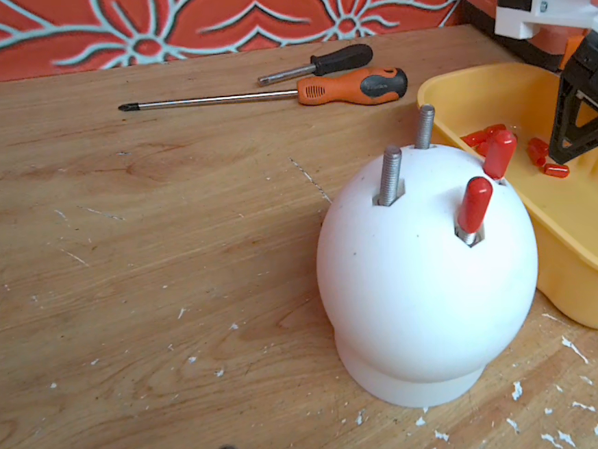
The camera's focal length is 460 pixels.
how far away is point (248, 11) from the camera in this shot
(Unit: mm) Digits only.
553
How far away does point (66, 211) sit from the point where this was shot, in mm? Digits only.
373
Which one is less deep in the scene, point (499, 156) or point (179, 439)?
point (499, 156)
I need the actual distance from point (179, 439) to point (248, 11), not the on-screen one. (Unit: mm) Digits only.
441
